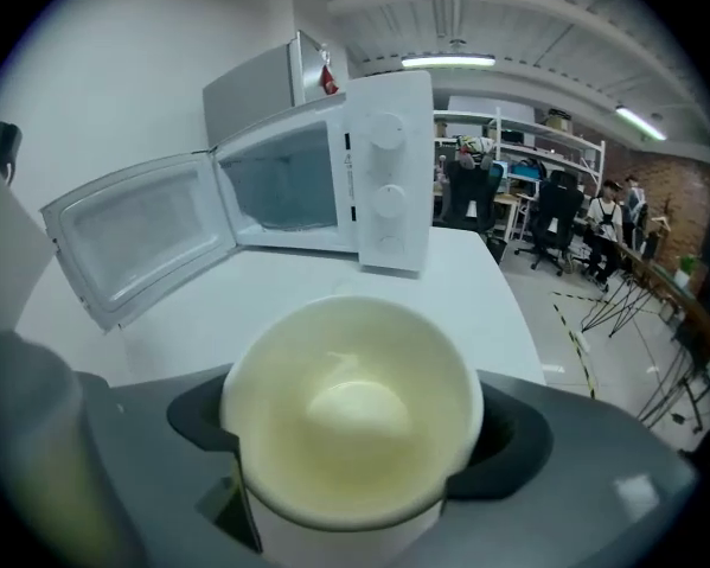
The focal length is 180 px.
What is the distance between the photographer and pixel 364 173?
197 millimetres

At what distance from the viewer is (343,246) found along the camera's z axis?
0.307 m

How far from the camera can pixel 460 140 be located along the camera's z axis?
1.154 m

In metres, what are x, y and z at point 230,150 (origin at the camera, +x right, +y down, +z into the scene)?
(-0.257, -0.275, 0.270)

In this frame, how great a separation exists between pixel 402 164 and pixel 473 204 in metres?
1.782

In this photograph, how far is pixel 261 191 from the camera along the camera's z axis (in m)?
0.412

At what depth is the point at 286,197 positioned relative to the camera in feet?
1.521

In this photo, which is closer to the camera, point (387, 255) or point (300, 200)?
point (387, 255)

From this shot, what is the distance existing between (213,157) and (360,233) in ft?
1.251

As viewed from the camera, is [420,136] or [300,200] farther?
[300,200]

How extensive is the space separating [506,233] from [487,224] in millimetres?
327

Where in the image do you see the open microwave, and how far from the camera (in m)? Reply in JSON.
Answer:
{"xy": [382, 173], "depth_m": 0.188}

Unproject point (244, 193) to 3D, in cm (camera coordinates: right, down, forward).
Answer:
(-27.6, -22.5, 37.7)

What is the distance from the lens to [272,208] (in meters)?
0.454

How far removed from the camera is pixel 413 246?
228mm

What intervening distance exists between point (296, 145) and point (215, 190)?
8.28 inches

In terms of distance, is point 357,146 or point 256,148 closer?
point 357,146

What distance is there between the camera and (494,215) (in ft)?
4.728

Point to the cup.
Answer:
(351, 421)
